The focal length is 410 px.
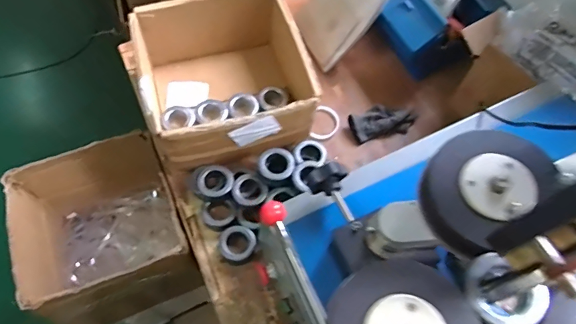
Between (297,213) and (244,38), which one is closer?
(297,213)

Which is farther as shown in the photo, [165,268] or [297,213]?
[165,268]

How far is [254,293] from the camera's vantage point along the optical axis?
2.562 feet

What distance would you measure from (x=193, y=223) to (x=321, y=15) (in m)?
0.57

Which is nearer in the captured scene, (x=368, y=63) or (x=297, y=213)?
(x=297, y=213)

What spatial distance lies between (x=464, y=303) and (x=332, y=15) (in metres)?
0.77

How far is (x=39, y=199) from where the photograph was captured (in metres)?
1.00

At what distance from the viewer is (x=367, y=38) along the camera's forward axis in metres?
1.14

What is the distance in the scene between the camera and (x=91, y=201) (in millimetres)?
1075

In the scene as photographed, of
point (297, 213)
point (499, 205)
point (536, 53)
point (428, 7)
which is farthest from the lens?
point (428, 7)

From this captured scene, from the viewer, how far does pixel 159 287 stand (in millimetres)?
942

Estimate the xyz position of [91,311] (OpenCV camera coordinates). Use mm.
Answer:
(-422, 322, 888)

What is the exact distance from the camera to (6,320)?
1266mm

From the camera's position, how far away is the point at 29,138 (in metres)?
1.67

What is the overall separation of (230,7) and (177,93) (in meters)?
0.23

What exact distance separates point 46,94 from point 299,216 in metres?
1.55

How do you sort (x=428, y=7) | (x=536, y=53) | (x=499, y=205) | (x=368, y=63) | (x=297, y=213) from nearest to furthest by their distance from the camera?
(x=499, y=205) → (x=297, y=213) → (x=536, y=53) → (x=428, y=7) → (x=368, y=63)

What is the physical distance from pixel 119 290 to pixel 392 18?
32.87 inches

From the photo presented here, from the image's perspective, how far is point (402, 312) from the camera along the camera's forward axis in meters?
0.37

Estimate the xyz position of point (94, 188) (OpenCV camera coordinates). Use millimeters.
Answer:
(-480, 65, 1024)

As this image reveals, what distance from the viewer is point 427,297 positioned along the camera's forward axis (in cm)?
37.6

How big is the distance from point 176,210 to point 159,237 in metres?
0.25

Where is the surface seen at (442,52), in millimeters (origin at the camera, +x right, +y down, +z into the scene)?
(354, -251, 950)
